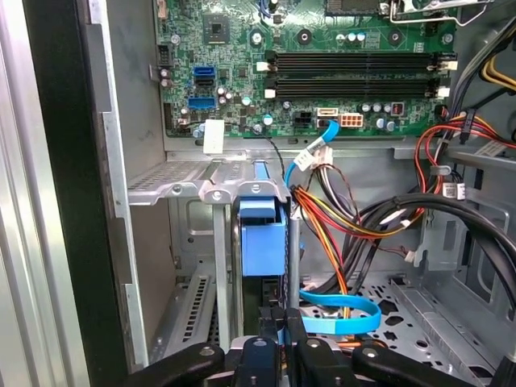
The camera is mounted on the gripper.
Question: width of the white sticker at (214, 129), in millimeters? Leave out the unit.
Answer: 14

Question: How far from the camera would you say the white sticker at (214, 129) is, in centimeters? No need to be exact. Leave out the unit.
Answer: 22

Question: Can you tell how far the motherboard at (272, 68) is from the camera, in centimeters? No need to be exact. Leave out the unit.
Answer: 25

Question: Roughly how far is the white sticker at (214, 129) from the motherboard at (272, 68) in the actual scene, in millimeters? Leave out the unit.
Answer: 77

